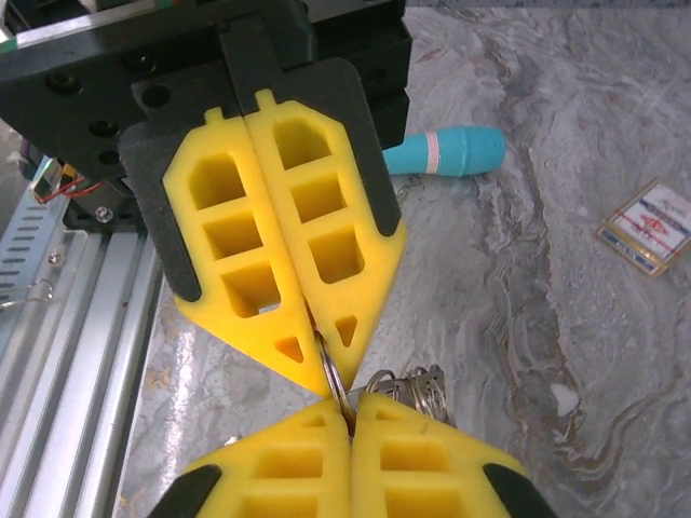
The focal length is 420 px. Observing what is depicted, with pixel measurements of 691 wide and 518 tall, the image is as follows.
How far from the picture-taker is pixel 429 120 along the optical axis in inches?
17.41

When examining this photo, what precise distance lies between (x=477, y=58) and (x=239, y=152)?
0.51 m

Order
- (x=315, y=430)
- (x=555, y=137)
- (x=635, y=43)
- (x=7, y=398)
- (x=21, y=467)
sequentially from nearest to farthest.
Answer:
(x=315, y=430), (x=21, y=467), (x=7, y=398), (x=555, y=137), (x=635, y=43)

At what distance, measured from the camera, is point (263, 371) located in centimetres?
29.4

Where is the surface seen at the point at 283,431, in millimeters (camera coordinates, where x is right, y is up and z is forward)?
(-11, -31, 75)

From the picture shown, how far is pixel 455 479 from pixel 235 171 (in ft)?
0.23

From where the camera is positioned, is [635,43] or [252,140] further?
[635,43]

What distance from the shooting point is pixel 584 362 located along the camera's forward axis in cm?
30.5

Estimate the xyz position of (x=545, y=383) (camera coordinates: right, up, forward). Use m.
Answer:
(0.140, -0.088, 0.295)

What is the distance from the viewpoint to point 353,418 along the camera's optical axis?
0.08 meters

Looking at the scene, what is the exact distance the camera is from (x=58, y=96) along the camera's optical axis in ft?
0.30

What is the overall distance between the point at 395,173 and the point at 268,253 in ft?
1.03

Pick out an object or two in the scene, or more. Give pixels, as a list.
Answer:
- thin silvery-grey metal keyring (334, 380)

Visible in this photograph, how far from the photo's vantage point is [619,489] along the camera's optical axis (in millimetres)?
261

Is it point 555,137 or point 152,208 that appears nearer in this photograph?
point 152,208

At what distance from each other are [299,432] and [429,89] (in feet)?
1.53

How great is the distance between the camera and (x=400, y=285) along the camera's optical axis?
0.34 meters

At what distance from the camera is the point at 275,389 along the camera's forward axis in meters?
0.29
